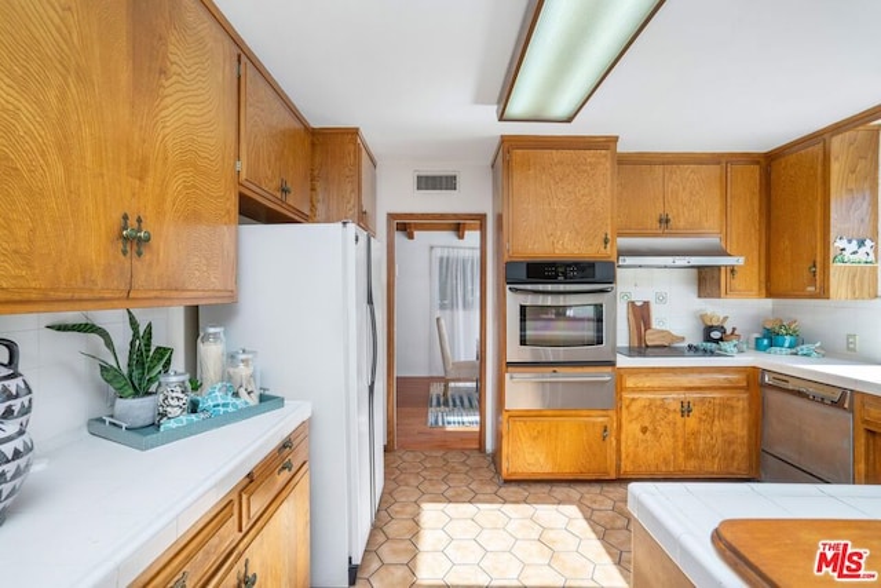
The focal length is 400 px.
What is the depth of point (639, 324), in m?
3.225
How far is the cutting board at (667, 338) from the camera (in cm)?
315.6
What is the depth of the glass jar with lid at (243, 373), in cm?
161.2
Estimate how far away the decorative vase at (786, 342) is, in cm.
294.9
